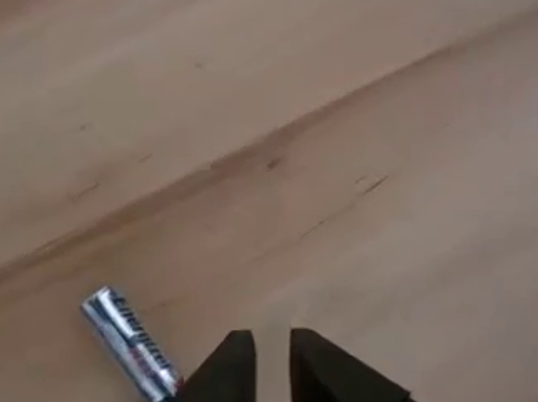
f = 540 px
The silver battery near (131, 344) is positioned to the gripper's left.
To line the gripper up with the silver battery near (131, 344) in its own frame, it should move 34 mm to the left and 21 mm down.
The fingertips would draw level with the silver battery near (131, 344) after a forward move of 43 mm.
